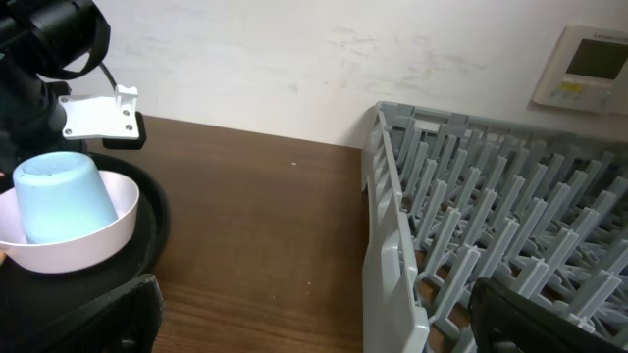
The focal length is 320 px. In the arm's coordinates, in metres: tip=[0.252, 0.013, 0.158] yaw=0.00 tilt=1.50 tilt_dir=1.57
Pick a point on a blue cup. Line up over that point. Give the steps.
Blue cup: pixel (64, 201)
Going straight down, the gripper lands: below the image
Gap right in the image ~ -0.193 m
Gap up in the image ~ 0.148 m
Image right, in the arm's axes = (cos(yaw), sin(yaw)) = (cos(0.00), sin(0.00)) = (1.000, 0.000)
Image up, in the arm's axes = (-sin(yaw), cos(yaw)) = (0.000, 1.000)
Move = gap right * image right + gap up * image up = -0.193 * (1.000, 0.000) + 0.148 * (0.000, 1.000) = (-0.193, 0.148) m
Target = tip + move = (0.252, 0.013) + (-0.193, 0.148) = (0.059, 0.161) m
Distance to move = sqrt((-0.193)**2 + 0.148**2) = 0.243 m
Lined up already (within 0.02 m)? 0.243 >= 0.02, so no
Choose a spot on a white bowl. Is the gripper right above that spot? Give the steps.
White bowl: pixel (66, 256)
Going straight down, the gripper lands: below the image
Gap right in the image ~ -0.190 m
Gap up in the image ~ 0.130 m
Image right, in the arm's axes = (cos(yaw), sin(yaw)) = (cos(0.00), sin(0.00)) = (1.000, 0.000)
Image up, in the arm's axes = (-sin(yaw), cos(yaw)) = (0.000, 1.000)
Move = gap right * image right + gap up * image up = -0.190 * (1.000, 0.000) + 0.130 * (0.000, 1.000) = (-0.190, 0.130) m
Target = tip + move = (0.252, 0.013) + (-0.190, 0.130) = (0.062, 0.143) m
Distance to move = sqrt((-0.190)**2 + 0.130**2) = 0.230 m
Lined up (within 0.02 m)? 0.230 >= 0.02, so no
